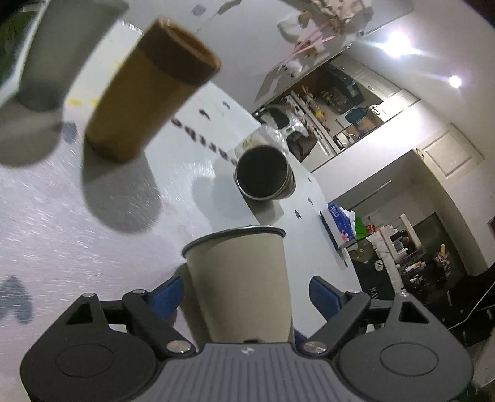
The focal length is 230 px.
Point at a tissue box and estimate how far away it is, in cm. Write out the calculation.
Position in the image: (336, 222)
Opposite edges: (327, 205), (348, 246)
Size in the image = sqrt((348 - 327)^2 + (246 - 205)^2) = 46 px
Real size: about 12.5 cm
Depth = focal length * real size / size in the image = 230 * 12.5 / 46 = 62.5 cm
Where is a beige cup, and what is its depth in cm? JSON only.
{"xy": [238, 270], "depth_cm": 14.0}
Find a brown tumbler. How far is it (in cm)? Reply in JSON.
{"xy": [169, 63], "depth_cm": 11.9}
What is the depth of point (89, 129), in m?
0.155
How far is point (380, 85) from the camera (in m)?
1.895
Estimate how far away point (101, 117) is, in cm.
14.5
